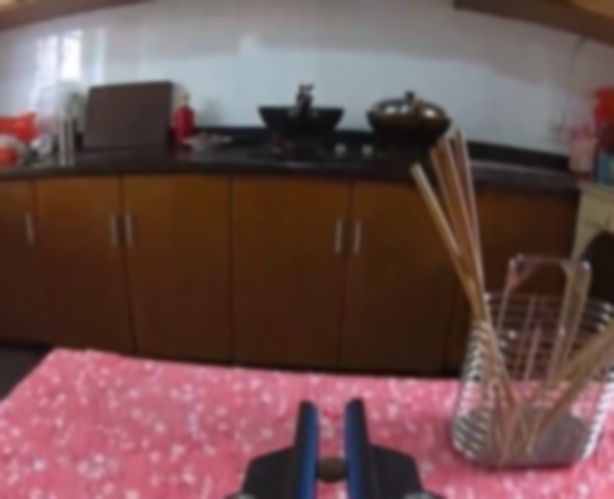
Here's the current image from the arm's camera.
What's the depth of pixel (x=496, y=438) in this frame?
1.1 ft.

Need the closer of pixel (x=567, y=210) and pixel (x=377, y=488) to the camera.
Pixel (x=377, y=488).

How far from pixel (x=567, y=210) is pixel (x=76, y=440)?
5.0 ft.

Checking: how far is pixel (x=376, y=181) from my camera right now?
4.6 ft.

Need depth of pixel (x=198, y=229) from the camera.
4.9 ft.

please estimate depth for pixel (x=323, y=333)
5.1 ft.

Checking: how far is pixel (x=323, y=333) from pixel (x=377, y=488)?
4.9 ft.

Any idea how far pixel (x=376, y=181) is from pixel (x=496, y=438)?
3.7 ft.

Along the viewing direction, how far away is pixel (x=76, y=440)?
1.1 ft.

